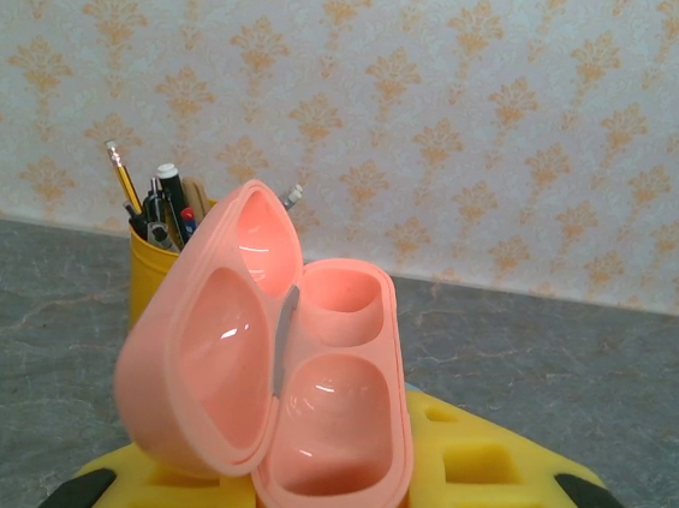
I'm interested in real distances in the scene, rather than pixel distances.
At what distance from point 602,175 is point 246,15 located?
458 mm

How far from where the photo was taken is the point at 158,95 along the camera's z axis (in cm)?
49.1

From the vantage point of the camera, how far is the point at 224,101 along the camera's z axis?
1.642 ft

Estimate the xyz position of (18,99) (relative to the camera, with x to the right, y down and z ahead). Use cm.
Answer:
(-33.6, -16.3, 47.9)

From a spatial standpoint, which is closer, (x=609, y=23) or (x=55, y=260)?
(x=55, y=260)

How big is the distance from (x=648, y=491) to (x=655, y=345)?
25.7 cm

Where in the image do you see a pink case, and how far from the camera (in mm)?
(309,413), 70 mm

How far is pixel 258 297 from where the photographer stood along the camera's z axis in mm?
77

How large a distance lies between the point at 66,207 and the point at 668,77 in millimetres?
705

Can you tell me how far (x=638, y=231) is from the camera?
0.632 m

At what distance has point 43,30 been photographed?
0.451 meters

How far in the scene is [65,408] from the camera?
32.0cm

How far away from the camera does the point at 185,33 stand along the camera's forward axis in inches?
18.30

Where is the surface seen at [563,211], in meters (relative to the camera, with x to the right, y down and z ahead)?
(0.285, -0.054, 0.607)

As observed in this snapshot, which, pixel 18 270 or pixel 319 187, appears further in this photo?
pixel 319 187

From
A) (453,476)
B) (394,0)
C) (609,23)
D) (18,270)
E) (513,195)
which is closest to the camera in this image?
(453,476)

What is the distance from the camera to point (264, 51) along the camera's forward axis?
48.0cm

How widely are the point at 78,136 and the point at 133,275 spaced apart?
0.261m
